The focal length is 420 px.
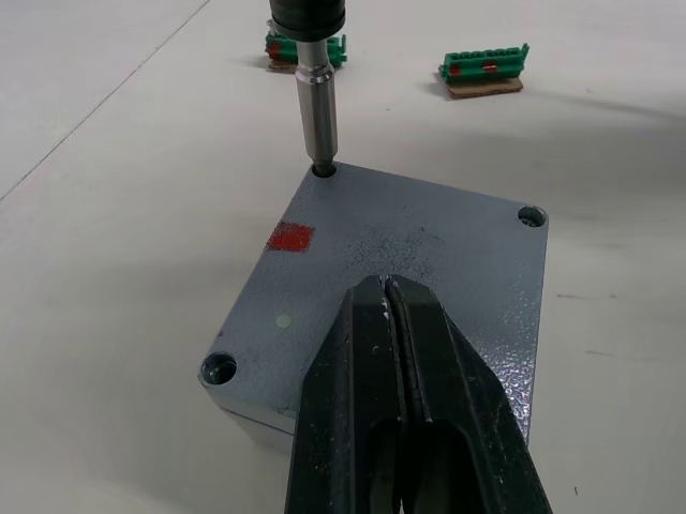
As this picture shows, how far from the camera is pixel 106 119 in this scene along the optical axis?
22.5cm

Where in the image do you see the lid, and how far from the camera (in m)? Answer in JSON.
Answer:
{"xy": [403, 263], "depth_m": 0.107}

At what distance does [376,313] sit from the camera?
86 mm

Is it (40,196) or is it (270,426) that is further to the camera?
(40,196)

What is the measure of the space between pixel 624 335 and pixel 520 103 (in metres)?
0.139

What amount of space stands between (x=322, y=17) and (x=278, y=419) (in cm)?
8.5

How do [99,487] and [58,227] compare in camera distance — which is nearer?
[99,487]

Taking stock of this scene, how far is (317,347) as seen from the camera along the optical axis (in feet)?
0.304

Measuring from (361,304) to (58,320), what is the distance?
0.423 ft

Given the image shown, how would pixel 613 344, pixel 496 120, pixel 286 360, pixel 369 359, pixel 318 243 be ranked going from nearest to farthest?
pixel 369 359 < pixel 286 360 < pixel 318 243 < pixel 613 344 < pixel 496 120

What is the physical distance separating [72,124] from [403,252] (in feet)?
0.686

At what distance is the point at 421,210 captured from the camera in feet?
0.383

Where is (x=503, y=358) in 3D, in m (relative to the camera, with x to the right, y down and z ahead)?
(0.035, 0.022, 0.092)

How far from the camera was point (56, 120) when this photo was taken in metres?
0.226

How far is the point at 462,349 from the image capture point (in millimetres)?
77

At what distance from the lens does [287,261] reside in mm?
109

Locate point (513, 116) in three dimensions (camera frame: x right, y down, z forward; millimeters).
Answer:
(92, -75, 224)

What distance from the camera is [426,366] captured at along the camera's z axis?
0.218 ft
